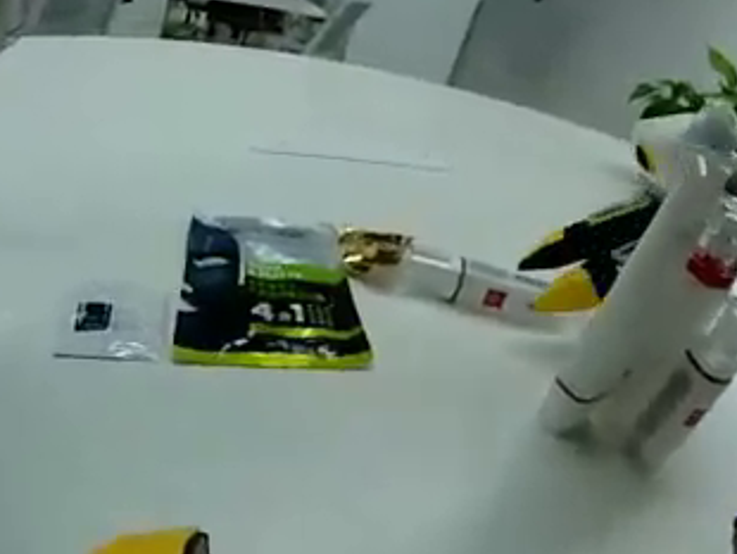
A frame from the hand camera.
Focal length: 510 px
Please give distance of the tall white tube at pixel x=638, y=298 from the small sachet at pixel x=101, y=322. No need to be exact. About 30 centimetres
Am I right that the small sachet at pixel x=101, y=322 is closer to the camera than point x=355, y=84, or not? Yep
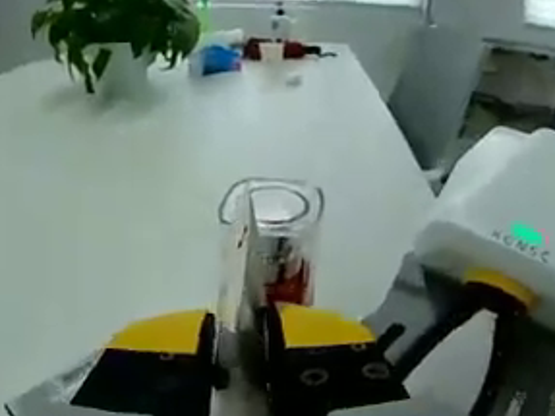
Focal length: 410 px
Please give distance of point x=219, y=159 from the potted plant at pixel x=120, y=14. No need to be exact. About 41 centimetres
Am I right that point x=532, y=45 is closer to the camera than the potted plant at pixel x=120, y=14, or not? Nope
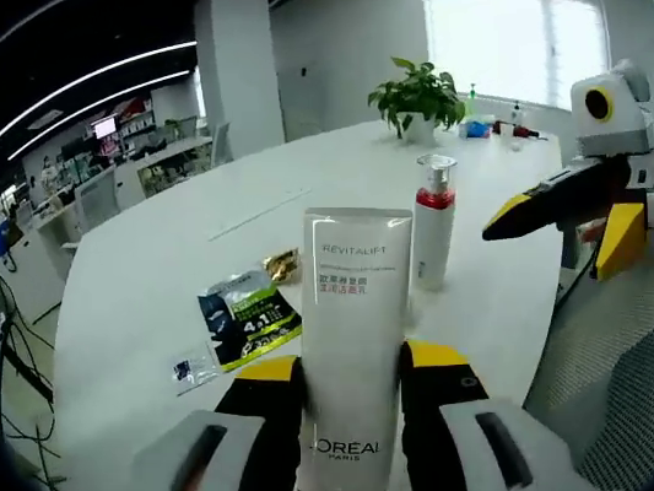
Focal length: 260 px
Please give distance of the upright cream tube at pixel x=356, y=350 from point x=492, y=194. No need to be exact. About 59 centimetres
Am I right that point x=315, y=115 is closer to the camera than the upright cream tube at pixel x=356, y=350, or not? Nope
